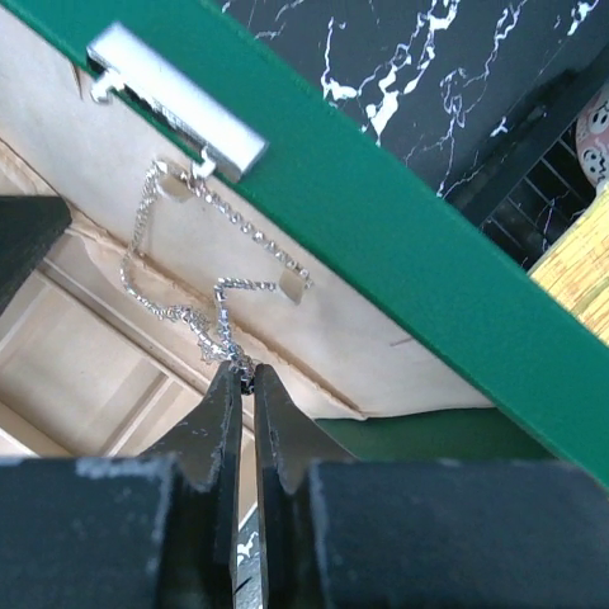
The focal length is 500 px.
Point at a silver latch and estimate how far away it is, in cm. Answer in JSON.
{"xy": [131, 69], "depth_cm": 8.2}
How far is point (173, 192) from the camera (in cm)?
14.6
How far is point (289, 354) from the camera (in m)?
0.20
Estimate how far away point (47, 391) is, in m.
0.29
